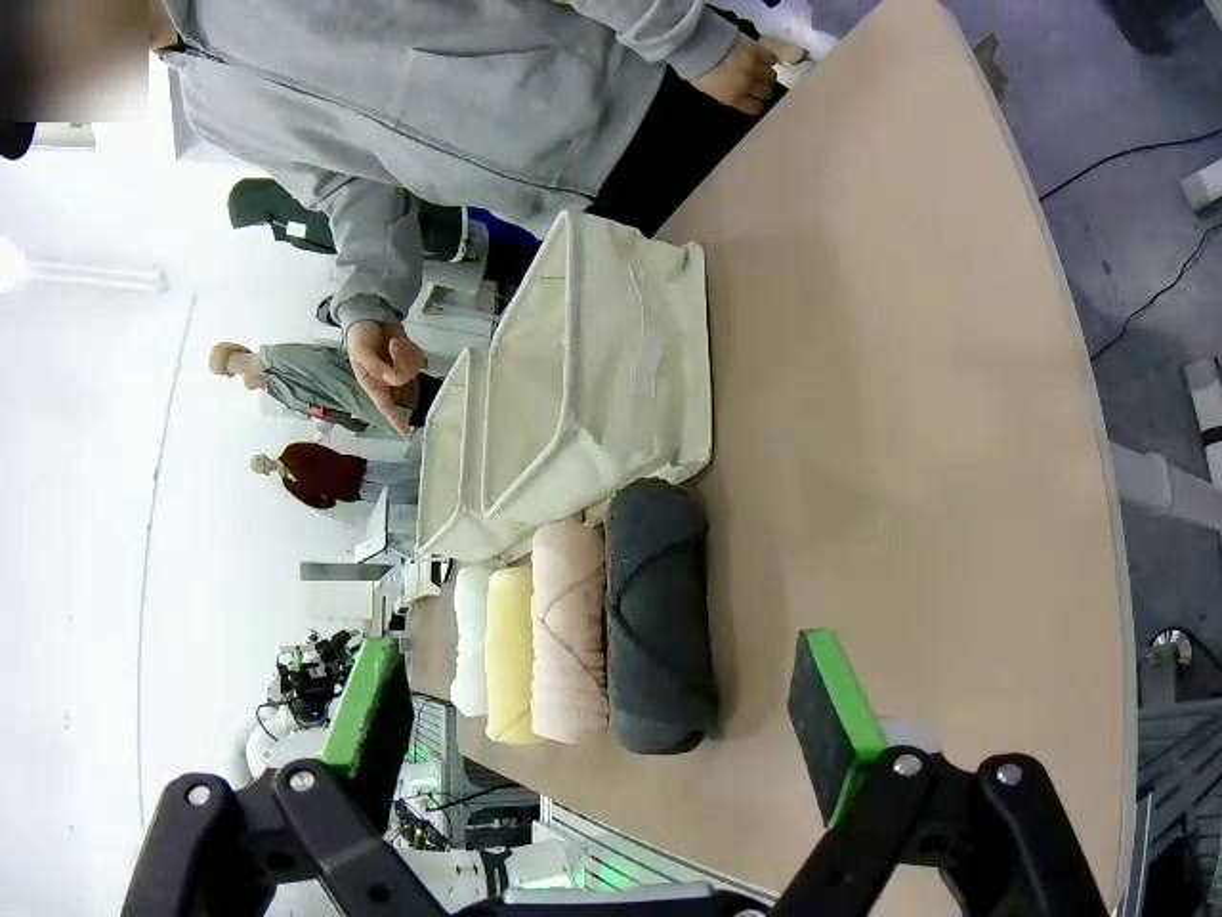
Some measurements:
The dark grey towel at (659, 660) has a width of 7.5 cm.
The dark grey towel at (659, 660) sits 48.6 cm from the camera.
Measured along its longest side, the dark grey towel at (659, 660) is about 20.8 cm.
The depth of the yellow towel at (506, 640) is 79.1 cm.
